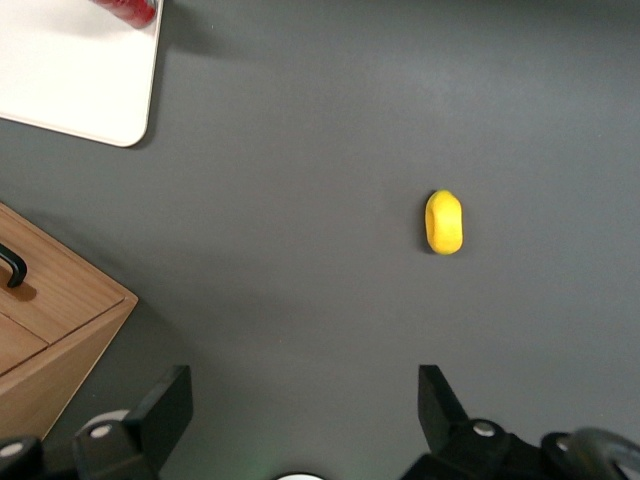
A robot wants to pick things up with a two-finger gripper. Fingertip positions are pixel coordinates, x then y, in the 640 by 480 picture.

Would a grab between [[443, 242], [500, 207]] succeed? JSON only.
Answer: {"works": false, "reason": "finger_hits_object"}

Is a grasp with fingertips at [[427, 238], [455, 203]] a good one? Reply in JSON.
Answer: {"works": false, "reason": "too_narrow"}

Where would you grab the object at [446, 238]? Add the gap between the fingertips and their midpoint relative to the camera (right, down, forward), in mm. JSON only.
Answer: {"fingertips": [[419, 222], [463, 219]], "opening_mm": 60, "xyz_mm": [157, -26, 520]}

